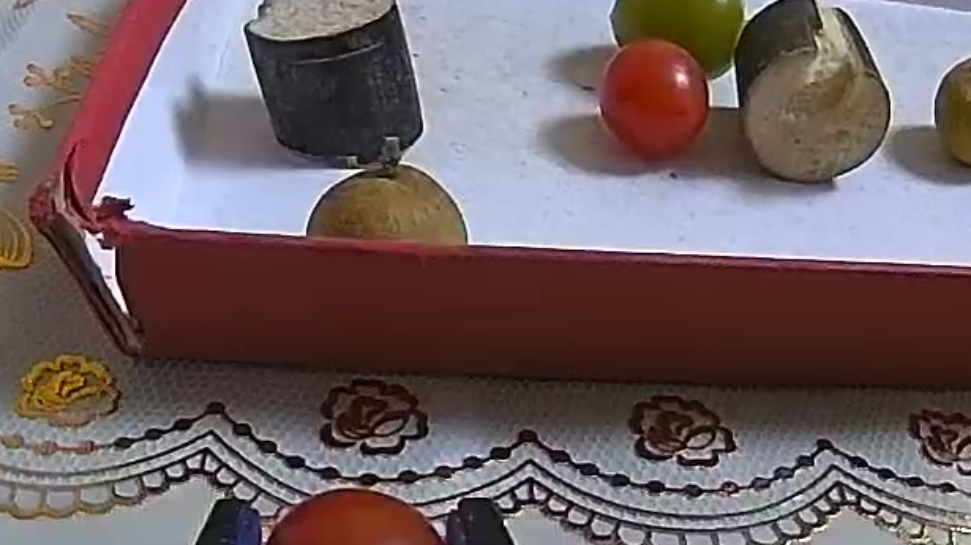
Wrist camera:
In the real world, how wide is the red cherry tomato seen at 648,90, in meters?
Something like 0.025 m.
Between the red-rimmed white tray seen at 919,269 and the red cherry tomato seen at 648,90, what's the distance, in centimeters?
About 9.1 cm apart.
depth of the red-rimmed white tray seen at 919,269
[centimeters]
Depth: 18.2 cm.
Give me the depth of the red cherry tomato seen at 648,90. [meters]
Somewhere near 0.259 m.
